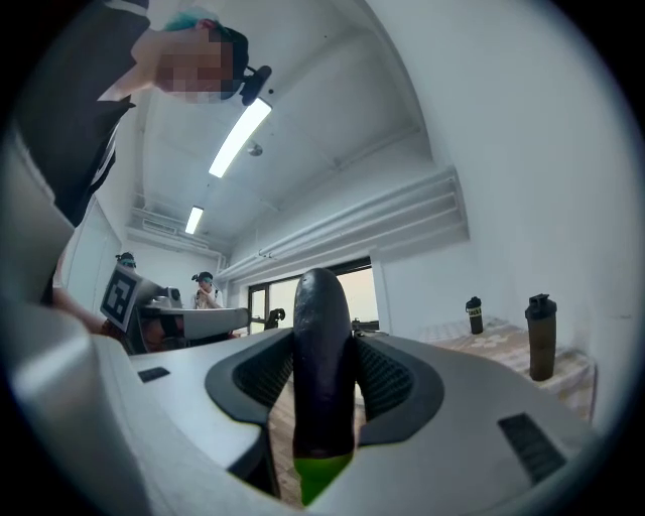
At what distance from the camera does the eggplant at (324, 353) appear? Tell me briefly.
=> Close to 0.08 metres.
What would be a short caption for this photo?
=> Gripper holding an eggplant indoors
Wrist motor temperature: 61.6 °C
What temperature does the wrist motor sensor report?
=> The wrist motor sensor reports 61.6 °C.
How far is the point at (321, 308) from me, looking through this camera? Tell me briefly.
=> 0.09 metres or so.
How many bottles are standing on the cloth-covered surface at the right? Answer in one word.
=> Two
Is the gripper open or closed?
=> The gripper is closed around the object between its fingers.
